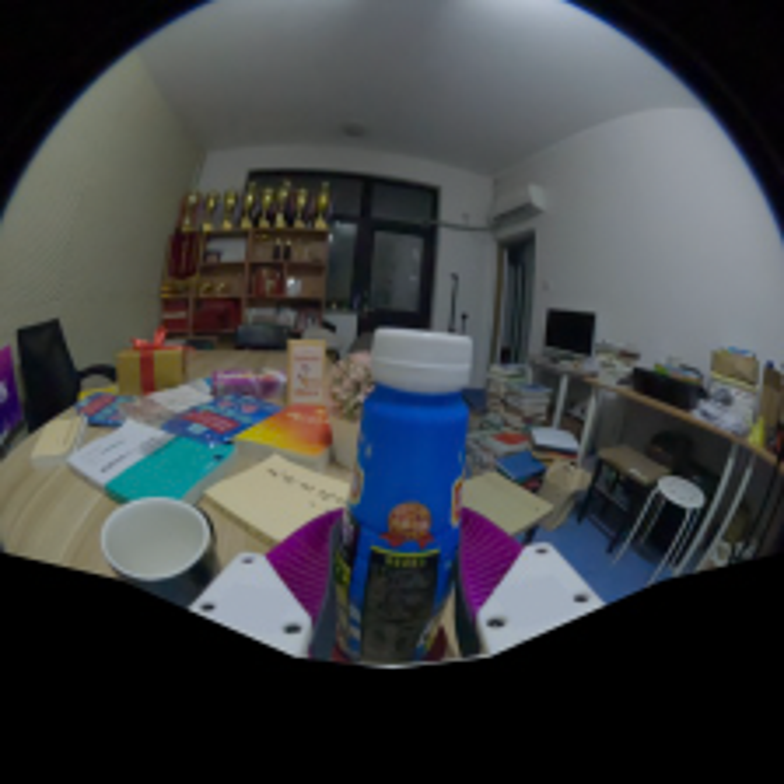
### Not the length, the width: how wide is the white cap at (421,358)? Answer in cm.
about 1.9 cm

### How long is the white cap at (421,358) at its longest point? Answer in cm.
about 3.2 cm

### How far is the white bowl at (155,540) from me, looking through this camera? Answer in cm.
about 12.9 cm

